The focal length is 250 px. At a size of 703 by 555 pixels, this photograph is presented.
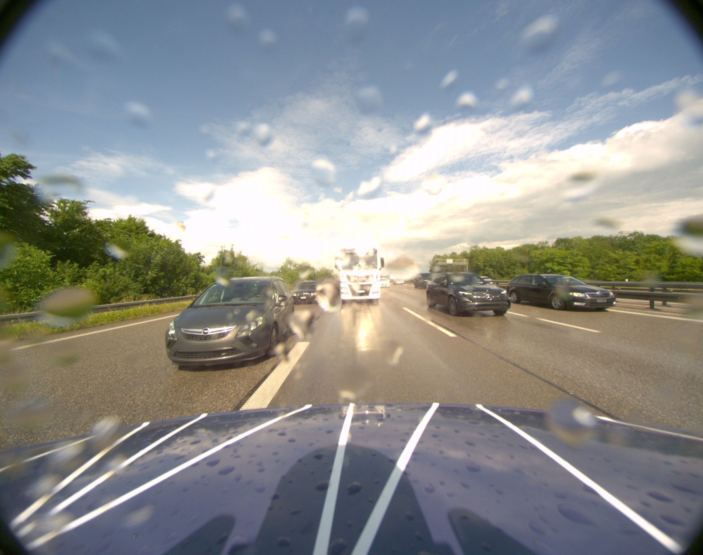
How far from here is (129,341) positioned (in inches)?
291

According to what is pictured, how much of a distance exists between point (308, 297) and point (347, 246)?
4.24 metres

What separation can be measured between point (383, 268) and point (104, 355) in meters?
12.3

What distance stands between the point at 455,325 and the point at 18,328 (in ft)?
45.6

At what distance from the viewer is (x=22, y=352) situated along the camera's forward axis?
651cm

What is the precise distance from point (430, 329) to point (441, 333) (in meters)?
0.54

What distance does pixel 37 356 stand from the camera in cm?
611

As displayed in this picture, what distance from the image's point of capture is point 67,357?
19.6ft

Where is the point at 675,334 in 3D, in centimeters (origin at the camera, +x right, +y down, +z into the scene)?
(815, 136, 624)

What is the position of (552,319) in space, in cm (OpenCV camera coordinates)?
(697, 136, 862)

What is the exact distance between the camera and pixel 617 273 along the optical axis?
47280 mm

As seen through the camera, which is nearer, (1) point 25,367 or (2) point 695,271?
(1) point 25,367

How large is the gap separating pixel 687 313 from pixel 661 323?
3691 millimetres

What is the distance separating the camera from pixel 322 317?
10.6 metres

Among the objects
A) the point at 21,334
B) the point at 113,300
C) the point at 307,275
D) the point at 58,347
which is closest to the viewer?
the point at 58,347

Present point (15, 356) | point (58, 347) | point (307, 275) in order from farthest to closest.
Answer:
point (307, 275) > point (58, 347) > point (15, 356)

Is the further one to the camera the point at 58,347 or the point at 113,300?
the point at 113,300

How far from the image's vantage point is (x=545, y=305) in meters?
10.3

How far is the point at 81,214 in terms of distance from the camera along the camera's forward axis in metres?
17.6

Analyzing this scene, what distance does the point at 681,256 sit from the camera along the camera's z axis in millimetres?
39689

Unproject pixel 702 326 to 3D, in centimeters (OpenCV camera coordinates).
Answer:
(980, 129, 692)

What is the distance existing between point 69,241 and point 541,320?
29062 millimetres
